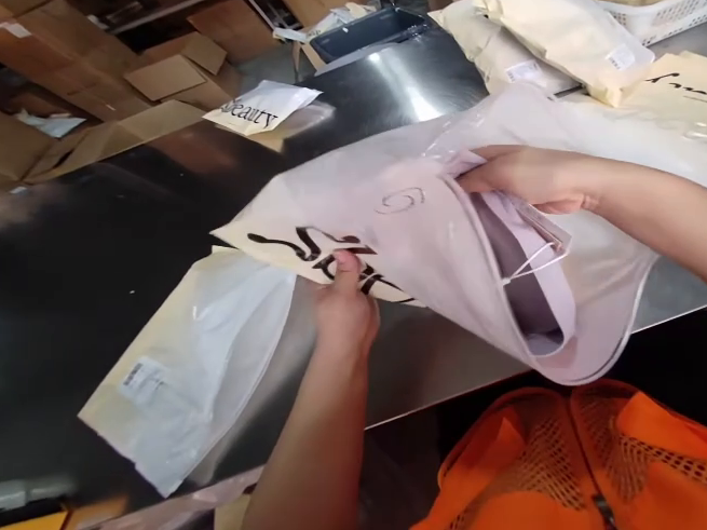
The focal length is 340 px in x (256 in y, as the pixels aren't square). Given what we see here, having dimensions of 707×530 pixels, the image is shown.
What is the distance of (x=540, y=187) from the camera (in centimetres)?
18.0

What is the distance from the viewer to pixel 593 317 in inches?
9.18

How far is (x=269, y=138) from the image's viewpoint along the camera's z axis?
37.72 inches

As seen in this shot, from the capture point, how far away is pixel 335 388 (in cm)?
32.1

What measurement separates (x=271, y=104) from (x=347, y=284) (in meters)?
0.861

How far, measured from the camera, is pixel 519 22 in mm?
404

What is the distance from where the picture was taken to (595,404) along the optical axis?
0.349m

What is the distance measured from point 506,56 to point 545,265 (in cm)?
59.8

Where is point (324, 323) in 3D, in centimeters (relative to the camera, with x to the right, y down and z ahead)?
(-2.1, 6.3, 31.6)

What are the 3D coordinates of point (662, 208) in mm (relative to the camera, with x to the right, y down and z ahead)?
(178, -40, 157)

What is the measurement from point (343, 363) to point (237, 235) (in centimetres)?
16.4

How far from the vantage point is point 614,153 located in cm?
35.9

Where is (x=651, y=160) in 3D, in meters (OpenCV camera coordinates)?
(0.365, -0.168, 0.328)

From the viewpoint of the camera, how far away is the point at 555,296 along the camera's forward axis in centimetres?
19.6

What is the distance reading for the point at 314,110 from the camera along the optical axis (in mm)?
920
